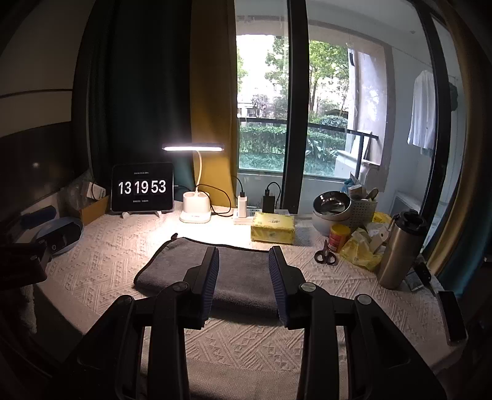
| the yellow tissue pack at x=274, y=228 physical width | 12 centimetres |
| depth at the yellow tissue pack at x=274, y=228 | 50 centimetres |
| viewer distance to the tablet clock at x=140, y=188 | 62 centimetres |
| range the tablet clock at x=140, y=188 to the yellow tissue pack at x=274, y=228 | 49 centimetres |
